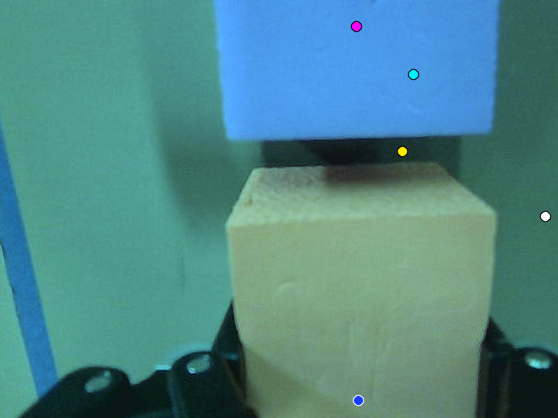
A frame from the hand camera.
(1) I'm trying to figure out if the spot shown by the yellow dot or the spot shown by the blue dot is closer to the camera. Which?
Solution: the spot shown by the blue dot
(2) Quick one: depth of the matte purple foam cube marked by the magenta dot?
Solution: 105 mm
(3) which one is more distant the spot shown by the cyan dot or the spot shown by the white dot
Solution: the spot shown by the white dot
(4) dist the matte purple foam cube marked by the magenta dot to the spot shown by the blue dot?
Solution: 83 mm
